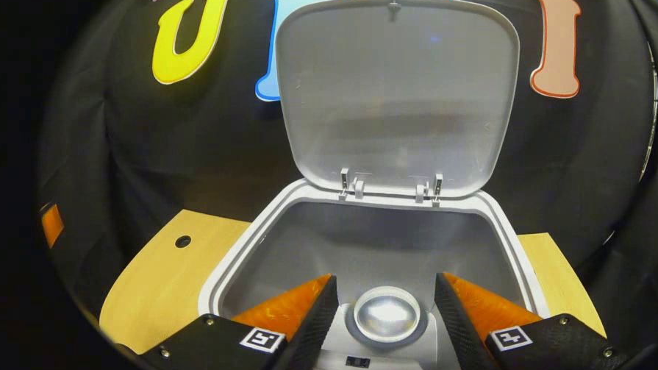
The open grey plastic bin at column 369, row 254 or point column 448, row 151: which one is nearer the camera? Point column 448, row 151
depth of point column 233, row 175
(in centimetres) 51.7cm
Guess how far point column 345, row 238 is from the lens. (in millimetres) 266mm
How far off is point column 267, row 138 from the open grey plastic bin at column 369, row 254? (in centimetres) 30.2cm
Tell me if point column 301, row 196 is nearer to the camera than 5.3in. No
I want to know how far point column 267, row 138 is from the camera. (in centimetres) 43.5cm
